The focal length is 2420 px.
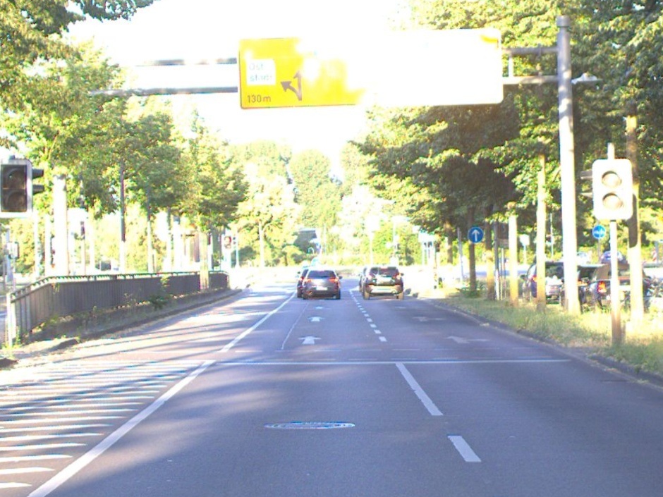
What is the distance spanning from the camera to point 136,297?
209ft

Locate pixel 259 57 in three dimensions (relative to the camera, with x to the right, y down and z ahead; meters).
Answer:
(-1.73, -4.57, 58.32)

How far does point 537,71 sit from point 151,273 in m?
12.6

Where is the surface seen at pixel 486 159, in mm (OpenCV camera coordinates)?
(4891, -2798, 76350)

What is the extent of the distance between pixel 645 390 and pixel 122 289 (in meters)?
32.5

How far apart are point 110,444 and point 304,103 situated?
39.1 m

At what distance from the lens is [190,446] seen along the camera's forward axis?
19.9 metres

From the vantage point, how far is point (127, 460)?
1836 cm

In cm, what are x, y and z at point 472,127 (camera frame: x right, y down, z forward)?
(380, -323, 6497)

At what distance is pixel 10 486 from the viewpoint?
16.5 metres

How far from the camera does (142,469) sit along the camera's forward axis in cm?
1770

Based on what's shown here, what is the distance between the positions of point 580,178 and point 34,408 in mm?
39926

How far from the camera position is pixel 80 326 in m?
48.8

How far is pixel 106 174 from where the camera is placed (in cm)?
6242

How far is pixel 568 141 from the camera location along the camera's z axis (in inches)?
2525

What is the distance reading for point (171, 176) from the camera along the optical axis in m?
73.6
